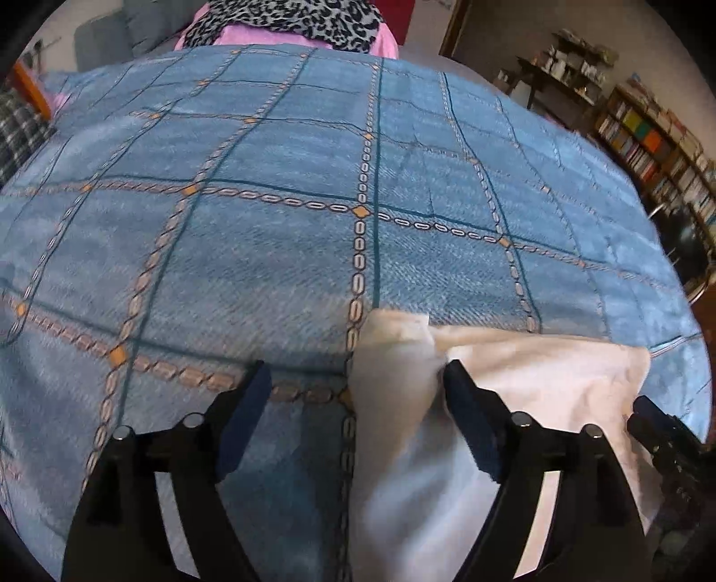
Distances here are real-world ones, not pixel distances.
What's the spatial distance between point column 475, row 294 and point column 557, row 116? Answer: roughly 339.8 cm
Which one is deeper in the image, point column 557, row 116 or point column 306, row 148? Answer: point column 557, row 116
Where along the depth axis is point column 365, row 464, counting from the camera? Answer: roughly 9.4 cm
